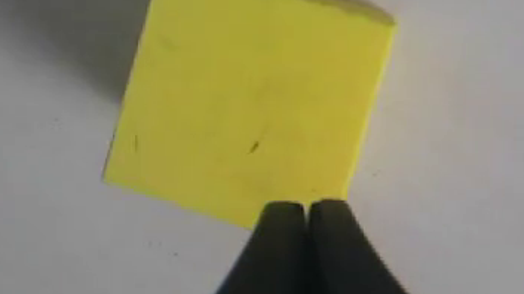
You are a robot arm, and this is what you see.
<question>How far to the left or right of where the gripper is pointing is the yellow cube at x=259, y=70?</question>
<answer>1.0 centimeters to the left</answer>
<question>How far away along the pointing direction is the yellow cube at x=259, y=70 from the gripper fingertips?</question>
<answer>around 6.2 centimeters</answer>
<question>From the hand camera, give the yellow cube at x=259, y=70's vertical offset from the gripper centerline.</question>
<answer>0.9 centimeters up</answer>
